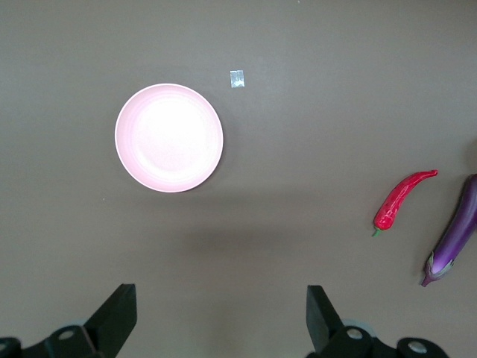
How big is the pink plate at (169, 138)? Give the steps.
Physical span ≈ 19.8 cm
Edges: (169, 83), (169, 192)
Span in the image = 192 - 83 = 109 px
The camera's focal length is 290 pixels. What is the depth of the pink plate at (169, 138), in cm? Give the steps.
Distance from the camera = focal length * physical span / span in the image = 290 * 19.8 / 109 = 52.7 cm
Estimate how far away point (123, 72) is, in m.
0.530
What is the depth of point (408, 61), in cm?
53.4
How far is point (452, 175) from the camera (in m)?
0.573
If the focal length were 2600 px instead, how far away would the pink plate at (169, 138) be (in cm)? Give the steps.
Distance from the camera = focal length * physical span / span in the image = 2600 * 19.8 / 109 = 472.3 cm
